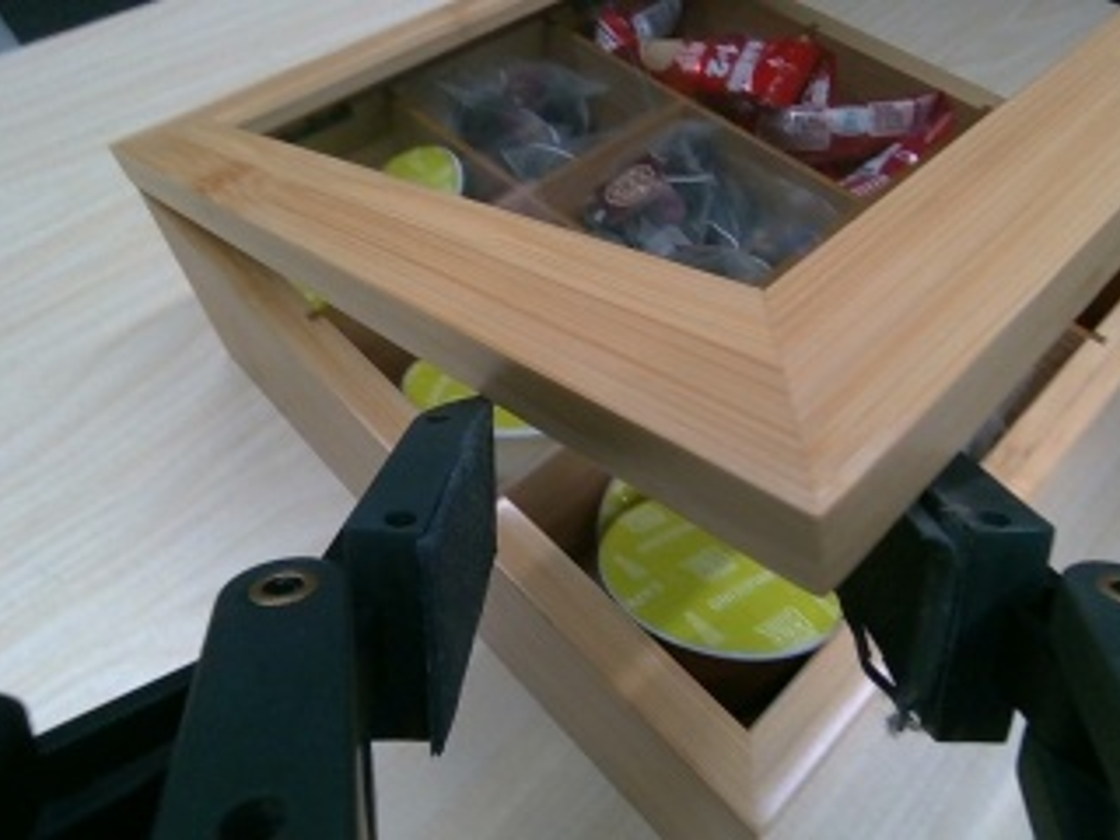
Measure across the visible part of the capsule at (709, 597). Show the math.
True size ≈ 4.8 cm
Opposite edges: (599, 539), (806, 649)
Apparent size = sqrt((806 - 599)^2 + (649 - 539)^2) = 234 px
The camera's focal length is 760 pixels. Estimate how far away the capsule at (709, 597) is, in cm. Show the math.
Depth = focal length * true size / apparent size = 760 * 4.8 / 234 = 15.6 cm
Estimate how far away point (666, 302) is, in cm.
8.7
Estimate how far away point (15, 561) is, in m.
0.227
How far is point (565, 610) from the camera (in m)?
0.145
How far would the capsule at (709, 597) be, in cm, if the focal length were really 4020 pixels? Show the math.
Depth = focal length * true size / apparent size = 4020 * 4.8 / 234 = 82.5 cm
